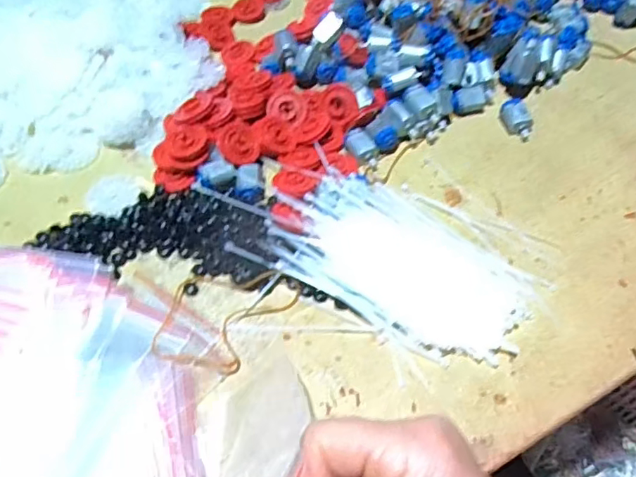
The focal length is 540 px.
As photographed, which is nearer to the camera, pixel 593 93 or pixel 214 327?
pixel 214 327

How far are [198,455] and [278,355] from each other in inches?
2.86

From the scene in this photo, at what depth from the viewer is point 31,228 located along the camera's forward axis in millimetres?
386

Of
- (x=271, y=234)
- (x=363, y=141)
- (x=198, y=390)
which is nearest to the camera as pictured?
(x=198, y=390)

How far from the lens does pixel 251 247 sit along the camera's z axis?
35.5cm

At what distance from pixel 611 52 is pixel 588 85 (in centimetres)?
5.3

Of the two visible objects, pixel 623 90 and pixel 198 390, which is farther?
pixel 623 90

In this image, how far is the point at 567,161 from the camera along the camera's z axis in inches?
16.32

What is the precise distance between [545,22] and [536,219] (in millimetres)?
236

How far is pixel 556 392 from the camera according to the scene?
31.0 cm

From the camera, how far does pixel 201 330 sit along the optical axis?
1.110 ft

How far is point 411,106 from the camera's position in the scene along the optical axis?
418 mm

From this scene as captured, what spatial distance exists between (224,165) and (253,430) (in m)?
0.194

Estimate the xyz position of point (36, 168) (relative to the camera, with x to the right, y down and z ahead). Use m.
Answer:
(-0.218, -0.054, 0.416)

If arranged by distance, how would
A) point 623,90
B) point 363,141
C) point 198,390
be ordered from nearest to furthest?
point 198,390 → point 363,141 → point 623,90

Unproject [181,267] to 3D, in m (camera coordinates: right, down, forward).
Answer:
(-0.093, 0.020, 0.366)

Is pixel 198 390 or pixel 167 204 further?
pixel 167 204

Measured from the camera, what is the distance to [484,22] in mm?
456

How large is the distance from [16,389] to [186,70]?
0.919ft

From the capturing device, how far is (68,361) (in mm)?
324

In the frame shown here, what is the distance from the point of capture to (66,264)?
35.5 centimetres

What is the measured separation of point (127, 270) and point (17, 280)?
0.219 ft

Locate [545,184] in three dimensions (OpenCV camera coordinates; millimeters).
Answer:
(170, -40, 402)
